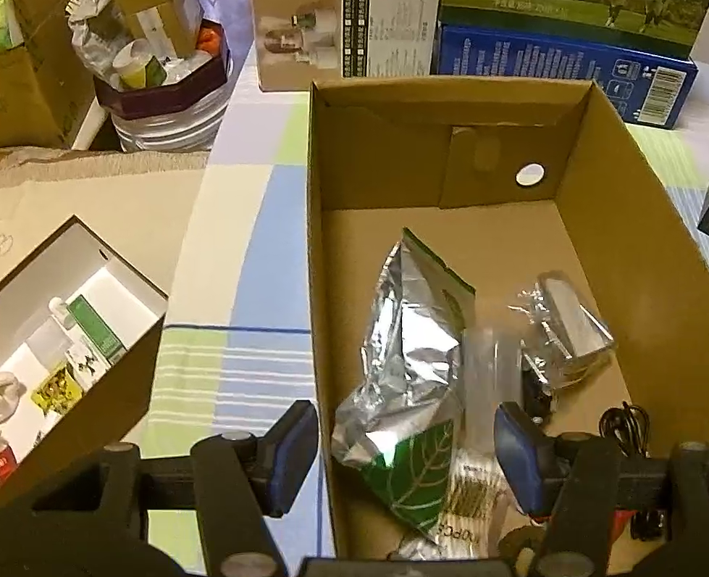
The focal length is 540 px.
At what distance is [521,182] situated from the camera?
43.0cm

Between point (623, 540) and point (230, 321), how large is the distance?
1.005ft

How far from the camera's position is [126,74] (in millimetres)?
927

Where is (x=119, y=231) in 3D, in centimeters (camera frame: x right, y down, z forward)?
(-37.5, -8.8, 79.8)

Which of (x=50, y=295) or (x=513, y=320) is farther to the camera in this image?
(x=50, y=295)

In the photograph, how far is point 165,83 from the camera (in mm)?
960

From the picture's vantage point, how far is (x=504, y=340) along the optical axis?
0.312 meters

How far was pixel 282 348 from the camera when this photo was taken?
0.374 m

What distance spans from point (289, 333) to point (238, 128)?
0.790 ft

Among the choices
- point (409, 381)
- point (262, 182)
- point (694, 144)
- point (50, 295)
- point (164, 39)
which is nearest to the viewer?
point (409, 381)

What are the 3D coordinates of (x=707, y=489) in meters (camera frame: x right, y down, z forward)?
(0.055, 0.033, 0.068)

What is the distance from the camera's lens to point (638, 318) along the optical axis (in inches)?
12.84

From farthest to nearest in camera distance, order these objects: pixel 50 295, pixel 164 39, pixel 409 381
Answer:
1. pixel 164 39
2. pixel 50 295
3. pixel 409 381

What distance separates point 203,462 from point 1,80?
3.528ft

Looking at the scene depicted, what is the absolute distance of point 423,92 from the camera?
1.147 feet

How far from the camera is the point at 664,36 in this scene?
0.433 m

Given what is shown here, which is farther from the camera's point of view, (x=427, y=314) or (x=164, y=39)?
(x=164, y=39)

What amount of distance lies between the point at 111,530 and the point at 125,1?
108.5 cm

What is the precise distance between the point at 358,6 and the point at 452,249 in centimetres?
24.9

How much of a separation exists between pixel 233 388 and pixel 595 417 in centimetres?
24.7

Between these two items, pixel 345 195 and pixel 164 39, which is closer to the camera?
pixel 345 195

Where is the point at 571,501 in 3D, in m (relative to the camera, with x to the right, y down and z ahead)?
(0.033, 0.033, 0.074)

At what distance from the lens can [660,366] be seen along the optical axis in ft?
0.985
